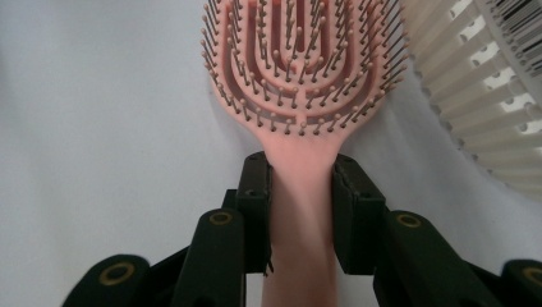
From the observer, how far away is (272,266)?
0.08 meters

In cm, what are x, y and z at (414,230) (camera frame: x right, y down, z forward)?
(3.2, 1.7, 6.1)

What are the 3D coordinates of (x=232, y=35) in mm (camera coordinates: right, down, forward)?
(-13, -39, 92)

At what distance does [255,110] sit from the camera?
8.7cm

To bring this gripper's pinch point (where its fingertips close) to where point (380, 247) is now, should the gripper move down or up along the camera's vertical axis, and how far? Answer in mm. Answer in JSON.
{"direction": "down", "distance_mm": 17}

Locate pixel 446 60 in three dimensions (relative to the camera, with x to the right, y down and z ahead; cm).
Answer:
(5.8, -3.0, 9.0)

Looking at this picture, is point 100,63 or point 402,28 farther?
point 100,63

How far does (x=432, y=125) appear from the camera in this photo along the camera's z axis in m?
0.11

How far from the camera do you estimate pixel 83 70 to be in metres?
0.12

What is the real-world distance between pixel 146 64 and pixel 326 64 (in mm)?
80

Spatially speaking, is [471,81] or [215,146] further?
[215,146]

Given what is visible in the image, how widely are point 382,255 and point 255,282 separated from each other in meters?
0.04

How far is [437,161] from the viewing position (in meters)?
0.11

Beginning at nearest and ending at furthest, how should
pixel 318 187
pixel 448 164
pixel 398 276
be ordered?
pixel 398 276
pixel 318 187
pixel 448 164

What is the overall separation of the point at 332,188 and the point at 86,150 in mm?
103

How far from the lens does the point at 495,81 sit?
76 mm

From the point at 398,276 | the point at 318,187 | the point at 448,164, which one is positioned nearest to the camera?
the point at 398,276

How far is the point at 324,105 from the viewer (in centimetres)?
8.5

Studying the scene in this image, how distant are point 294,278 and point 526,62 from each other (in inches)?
3.12

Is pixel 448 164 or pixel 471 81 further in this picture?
pixel 448 164

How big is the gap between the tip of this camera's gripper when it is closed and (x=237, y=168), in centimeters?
2.2

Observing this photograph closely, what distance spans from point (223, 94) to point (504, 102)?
8.1 cm

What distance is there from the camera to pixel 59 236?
11.2cm

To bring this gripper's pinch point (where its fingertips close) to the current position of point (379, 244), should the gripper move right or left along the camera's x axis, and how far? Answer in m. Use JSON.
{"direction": "right", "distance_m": 0.018}

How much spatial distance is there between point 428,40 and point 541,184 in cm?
5.9

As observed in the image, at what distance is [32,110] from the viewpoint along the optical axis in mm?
119

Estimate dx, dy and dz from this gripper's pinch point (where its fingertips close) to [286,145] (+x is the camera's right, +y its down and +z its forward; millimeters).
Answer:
(-4, -9, -29)
